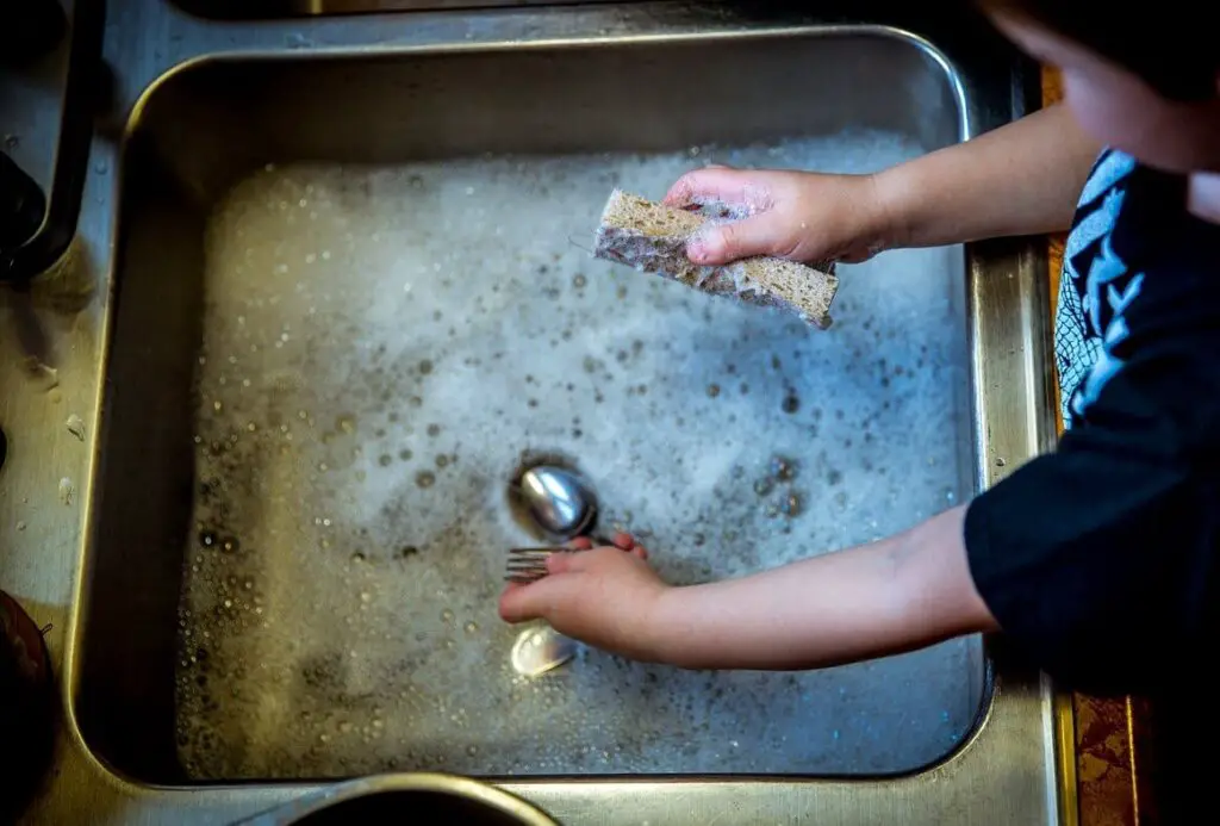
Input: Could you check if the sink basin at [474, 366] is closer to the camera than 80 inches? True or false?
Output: true
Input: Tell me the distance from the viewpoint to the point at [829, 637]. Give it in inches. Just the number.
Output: 25
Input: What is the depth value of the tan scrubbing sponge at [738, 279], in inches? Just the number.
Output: 27
